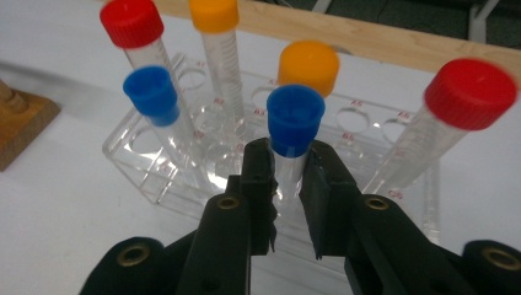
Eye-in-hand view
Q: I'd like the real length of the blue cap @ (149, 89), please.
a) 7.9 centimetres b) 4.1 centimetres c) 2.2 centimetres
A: c
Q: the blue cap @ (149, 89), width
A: 1.4 centimetres.
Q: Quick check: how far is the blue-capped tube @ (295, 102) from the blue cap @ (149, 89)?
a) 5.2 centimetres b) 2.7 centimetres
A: a
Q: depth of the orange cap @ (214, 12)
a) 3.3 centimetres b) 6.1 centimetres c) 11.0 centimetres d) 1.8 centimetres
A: c
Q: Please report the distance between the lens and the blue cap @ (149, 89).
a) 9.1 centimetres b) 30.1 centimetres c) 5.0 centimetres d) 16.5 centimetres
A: a
